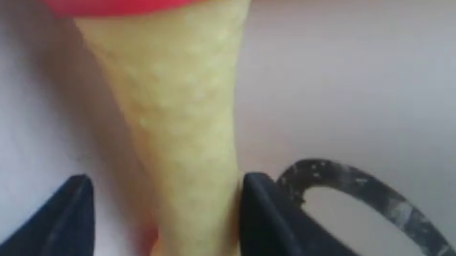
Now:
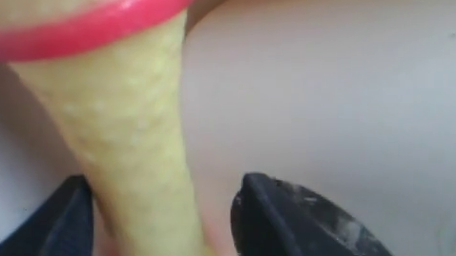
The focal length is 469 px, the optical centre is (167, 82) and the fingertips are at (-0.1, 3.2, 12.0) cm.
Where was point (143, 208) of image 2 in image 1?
[188, 180]
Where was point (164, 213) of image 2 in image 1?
[207, 188]
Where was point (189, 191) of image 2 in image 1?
[233, 170]
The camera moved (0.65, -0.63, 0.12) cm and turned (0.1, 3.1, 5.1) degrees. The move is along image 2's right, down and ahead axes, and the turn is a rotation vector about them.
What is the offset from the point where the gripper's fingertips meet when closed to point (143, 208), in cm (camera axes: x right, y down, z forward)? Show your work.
Same point in image 1: (188, 180)
Lens distortion: small
Corrected for the turn = (188, 180) rotated by (-0.1, -3.1, -5.1) degrees = (171, 180)
Disparity in x = 171 − 143 = 28 px
Pixels from centre = 171 − 167 = 4 px
Depth = (focal length × move right − pixels from centre × move ahead) / disparity = (469 × 0.65 − 4 × 0.12) / 28 = (304.85 − 0.48) / 28 = 304.37 / 28 = 10.9 cm
Right of the camera = (x − centre x) × depth / focal length = (143 − 167) × 10.9 / 469 = -0.6 cm
Down from the camera = (y − centre y) × depth / focal length = (208 − 82) × 10.9 / 469 = 2.9 cm
From the fingertips = (right, down, depth) − fingertips = (-0.6, 2.9, 10.9) − (-0.1, 3.2, 12.0) = (-0.5, -0.3, -1.1) cm
Between the fingers? yes
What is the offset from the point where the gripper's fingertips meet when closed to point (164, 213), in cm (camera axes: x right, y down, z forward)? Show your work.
Same point in image 1: (207, 188)
Lens distortion: small
Corrected for the turn = (207, 188) rotated by (-0.1, -3.1, -5.1) degrees = (191, 186)
Disparity in x = 191 − 164 = 27 px
Pixels from centre = 191 − 167 = 24 px
Depth = (focal length × move right − pixels from centre × move ahead) / disparity = (469 × 0.65 − 24 × 0.12) / 27 = (304.85 − 2.88) / 27 = 301.97 / 27 = 11.2 cm
Right of the camera = (x − centre x) × depth / focal length = (164 − 167) × 11.2 / 469 = -0.1 cm
Down from the camera = (y − centre y) × depth / focal length = (213 − 82) × 11.2 / 469 = 3.1 cm
From the fingertips = (right, down, depth) − fingertips = (-0.1, 3.1, 11.2) − (-0.1, 3.2, 12.0) = (0.0, -0.1, -0.8) cm
Between the fingers? yes
